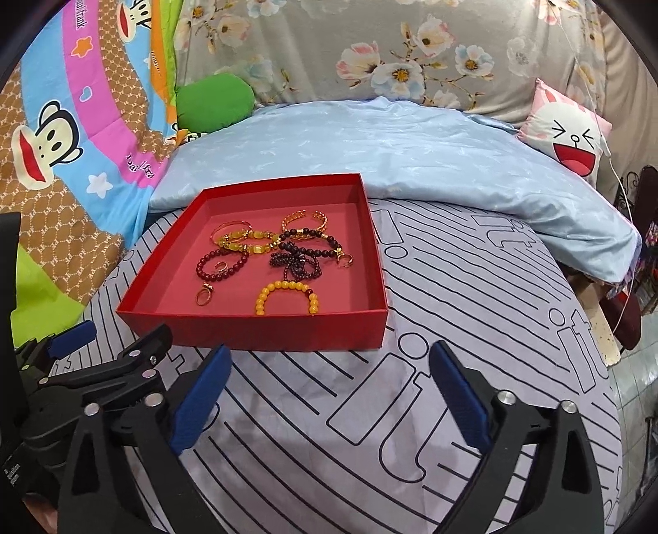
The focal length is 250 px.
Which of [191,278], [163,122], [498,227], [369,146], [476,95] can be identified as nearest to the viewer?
[191,278]

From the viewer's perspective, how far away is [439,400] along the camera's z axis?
6.27 inches

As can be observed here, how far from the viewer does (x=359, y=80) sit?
808 mm

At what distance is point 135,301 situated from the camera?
0.202m

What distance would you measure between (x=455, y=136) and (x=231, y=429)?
77.8cm

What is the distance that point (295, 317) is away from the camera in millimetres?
163

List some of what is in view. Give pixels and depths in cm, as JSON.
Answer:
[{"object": "striped grey sheet", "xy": [472, 329], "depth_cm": 19.9}]

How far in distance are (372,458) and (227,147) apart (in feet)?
2.215

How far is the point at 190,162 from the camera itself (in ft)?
1.605

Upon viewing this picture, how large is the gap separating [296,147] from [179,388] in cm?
51.0

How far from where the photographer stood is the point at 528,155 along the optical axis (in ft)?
1.761

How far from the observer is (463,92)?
749 mm

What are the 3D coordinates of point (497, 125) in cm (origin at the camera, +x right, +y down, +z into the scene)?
(68.3, -61.8, 73.4)

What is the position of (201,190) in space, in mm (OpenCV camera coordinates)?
(-215, -144, 370)

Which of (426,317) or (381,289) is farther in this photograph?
(426,317)

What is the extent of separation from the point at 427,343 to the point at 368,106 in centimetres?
90.0

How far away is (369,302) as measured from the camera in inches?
8.95

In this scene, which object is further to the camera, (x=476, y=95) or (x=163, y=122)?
(x=476, y=95)
